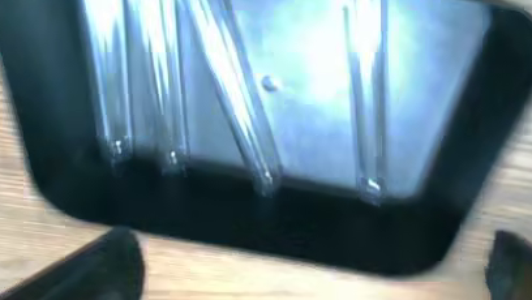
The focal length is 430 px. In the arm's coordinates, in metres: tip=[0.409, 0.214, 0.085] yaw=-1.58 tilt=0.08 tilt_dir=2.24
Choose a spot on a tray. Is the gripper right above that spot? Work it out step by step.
Tray: pixel (290, 231)
Where the gripper would land: (334, 72)
Gap right in the image: about -0.017 m
Gap up in the image: about -0.073 m
Image right, in the arm's axes = (cos(yaw), sin(yaw)) = (cos(-1.58), sin(-1.58)) = (-0.009, -1.000)
Image up, in the arm's axes = (-sin(yaw), cos(yaw)) = (1.000, -0.009)
Move = gap right * image right + gap up * image up = -0.017 * (-0.009, -1.000) + (-0.073) * (1.000, -0.009) = (-0.073, 0.018) m
Goal = tip + move = (0.409, 0.214) + (-0.073, 0.018) = (0.336, 0.232) m
Length of the move = sqrt((-0.073)^2 + 0.018^2) = 0.075 m
Lined up (within 0.02 m)? 0.075 >= 0.02, so no
